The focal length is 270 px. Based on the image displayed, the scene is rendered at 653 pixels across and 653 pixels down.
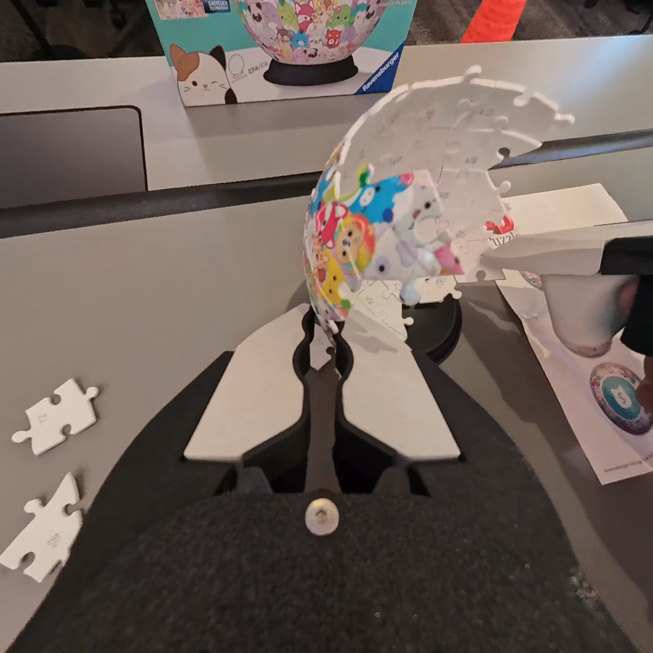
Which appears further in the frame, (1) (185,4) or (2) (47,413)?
(1) (185,4)

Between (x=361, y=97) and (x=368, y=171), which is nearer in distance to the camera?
(x=368, y=171)

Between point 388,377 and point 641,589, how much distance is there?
0.202 meters

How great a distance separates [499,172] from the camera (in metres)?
0.243

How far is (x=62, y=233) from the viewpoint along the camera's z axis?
0.600 feet

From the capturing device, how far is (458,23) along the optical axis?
5.156 ft

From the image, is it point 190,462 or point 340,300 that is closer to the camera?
point 190,462

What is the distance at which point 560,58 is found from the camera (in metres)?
0.315

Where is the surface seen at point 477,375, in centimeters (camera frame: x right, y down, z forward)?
(9.8, 3.2, 17.7)

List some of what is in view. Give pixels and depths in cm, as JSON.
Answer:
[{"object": "puzzle box", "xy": [282, 46], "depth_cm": 21.2}, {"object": "dark panel", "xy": [70, 152], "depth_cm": 20.5}, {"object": "partly built puzzle ball", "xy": [388, 219], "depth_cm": 6.4}]

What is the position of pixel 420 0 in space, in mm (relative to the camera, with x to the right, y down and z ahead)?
(557, -1922, 1617)

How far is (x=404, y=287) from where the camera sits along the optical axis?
0.074 m

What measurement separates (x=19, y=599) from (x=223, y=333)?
14.5 cm

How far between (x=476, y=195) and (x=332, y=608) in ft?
0.585

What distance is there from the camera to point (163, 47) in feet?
0.638

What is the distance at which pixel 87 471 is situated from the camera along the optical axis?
14.0 centimetres

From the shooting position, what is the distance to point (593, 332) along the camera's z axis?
0.453 ft

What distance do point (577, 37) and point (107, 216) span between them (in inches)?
109.56
